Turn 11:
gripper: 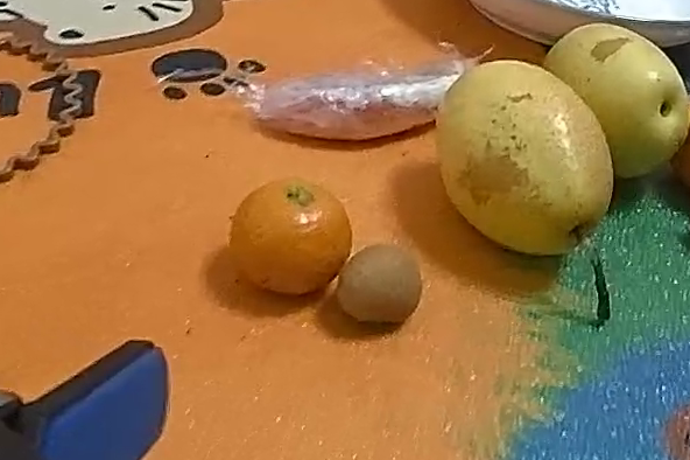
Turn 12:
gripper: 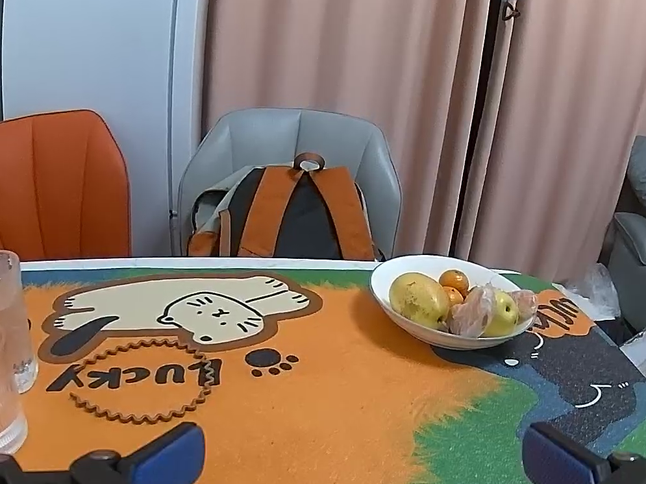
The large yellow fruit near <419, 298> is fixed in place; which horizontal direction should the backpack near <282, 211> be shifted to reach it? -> right
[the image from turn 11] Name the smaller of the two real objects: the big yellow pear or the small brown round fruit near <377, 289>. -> the small brown round fruit
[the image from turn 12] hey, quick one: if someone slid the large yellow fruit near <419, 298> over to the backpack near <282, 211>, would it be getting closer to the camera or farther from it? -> farther
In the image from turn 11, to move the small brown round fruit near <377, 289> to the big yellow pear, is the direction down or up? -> up
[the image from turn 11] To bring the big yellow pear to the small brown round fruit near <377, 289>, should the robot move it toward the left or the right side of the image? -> left
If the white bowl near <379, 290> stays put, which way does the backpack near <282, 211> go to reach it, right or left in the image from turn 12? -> right
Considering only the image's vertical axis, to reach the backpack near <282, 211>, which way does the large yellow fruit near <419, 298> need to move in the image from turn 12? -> up
